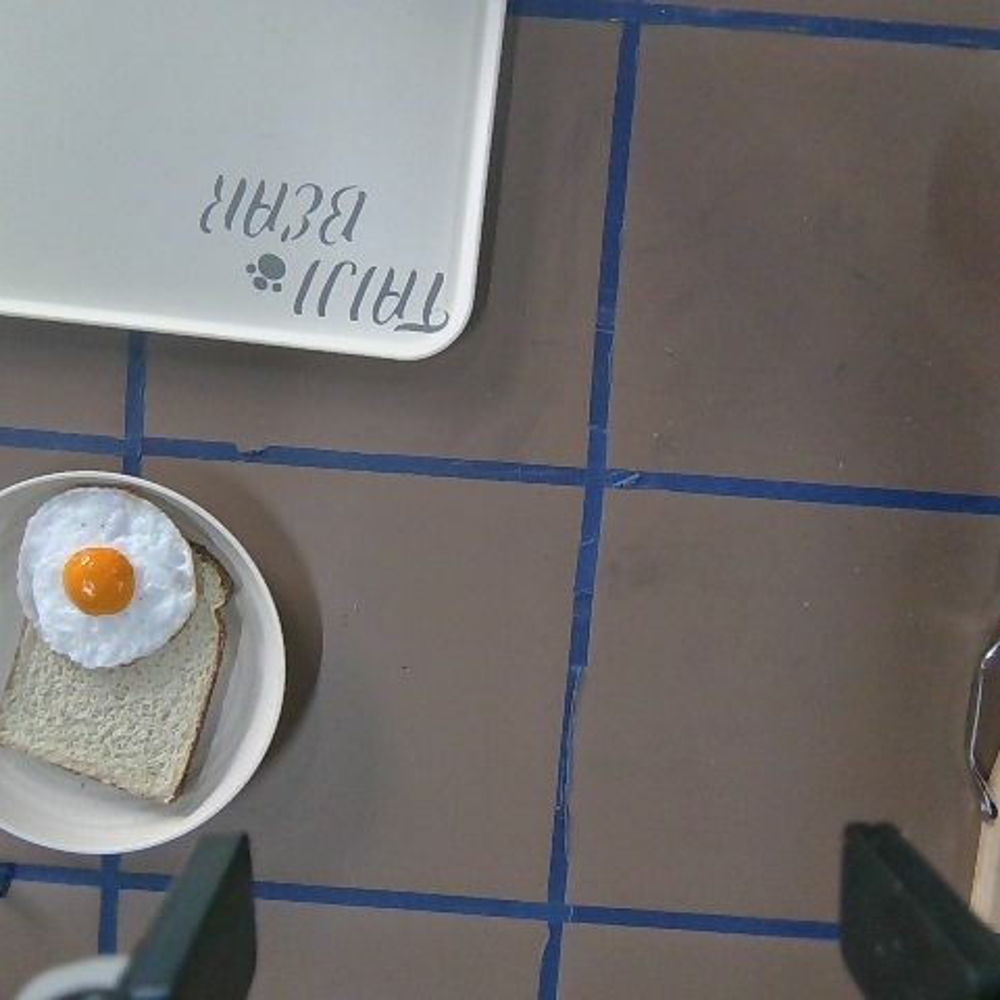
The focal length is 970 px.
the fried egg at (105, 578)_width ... 91mm
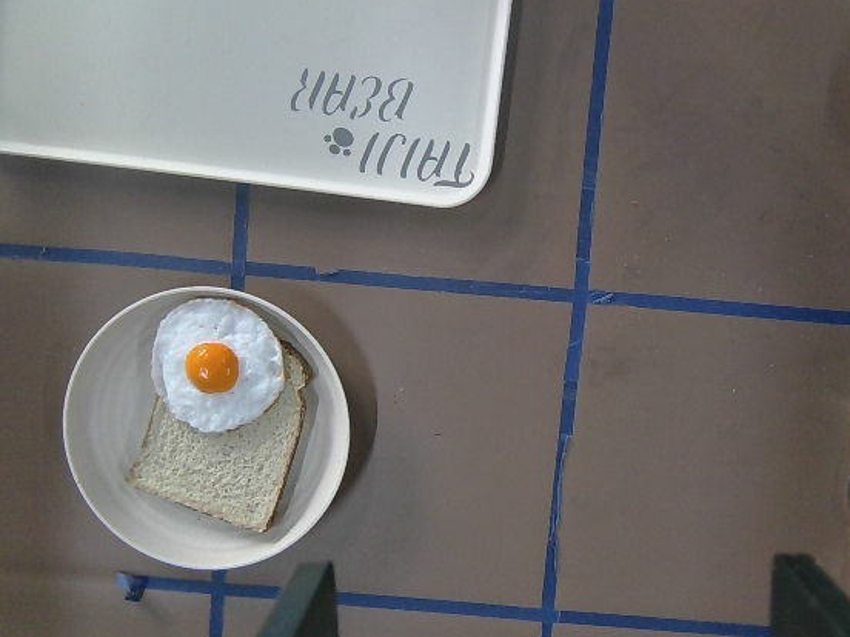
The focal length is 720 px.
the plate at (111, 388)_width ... 196mm
